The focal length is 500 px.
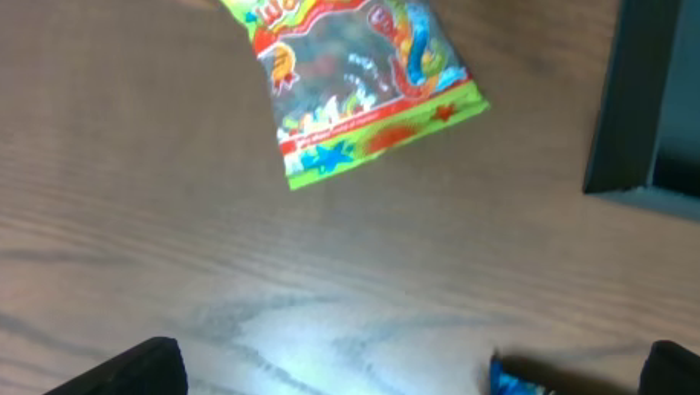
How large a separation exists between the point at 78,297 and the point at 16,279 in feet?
0.141

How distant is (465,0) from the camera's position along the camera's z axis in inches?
13.60

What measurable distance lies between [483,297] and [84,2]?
344 mm

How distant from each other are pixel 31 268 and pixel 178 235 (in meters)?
0.099

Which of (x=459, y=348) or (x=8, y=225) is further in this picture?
(x=8, y=225)

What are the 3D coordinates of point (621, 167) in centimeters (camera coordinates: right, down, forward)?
(16.6, -1.8, 28.7)

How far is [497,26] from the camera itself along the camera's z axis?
1.127 ft

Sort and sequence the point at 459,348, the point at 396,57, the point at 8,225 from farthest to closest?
the point at 8,225
the point at 459,348
the point at 396,57

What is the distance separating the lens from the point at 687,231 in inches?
12.96

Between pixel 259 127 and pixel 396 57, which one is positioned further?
pixel 259 127

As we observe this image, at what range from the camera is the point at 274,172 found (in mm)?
350

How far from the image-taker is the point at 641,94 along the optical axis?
0.922 ft

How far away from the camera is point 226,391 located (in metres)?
0.347

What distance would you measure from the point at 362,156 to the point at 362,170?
0.053ft

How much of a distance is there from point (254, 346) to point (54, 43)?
24.9cm

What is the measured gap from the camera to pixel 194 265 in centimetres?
35.1

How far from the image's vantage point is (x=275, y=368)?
34.5 centimetres

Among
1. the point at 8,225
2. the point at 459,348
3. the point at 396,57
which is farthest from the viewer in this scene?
the point at 8,225

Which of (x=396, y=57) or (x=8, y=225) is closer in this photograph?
(x=396, y=57)

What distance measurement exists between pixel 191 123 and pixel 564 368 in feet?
1.015

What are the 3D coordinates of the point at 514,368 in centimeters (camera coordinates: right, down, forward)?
(11.4, 11.8, 33.5)

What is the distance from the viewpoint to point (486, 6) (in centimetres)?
34.4

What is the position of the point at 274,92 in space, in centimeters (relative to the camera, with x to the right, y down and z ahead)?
(-4.8, -6.8, 33.1)
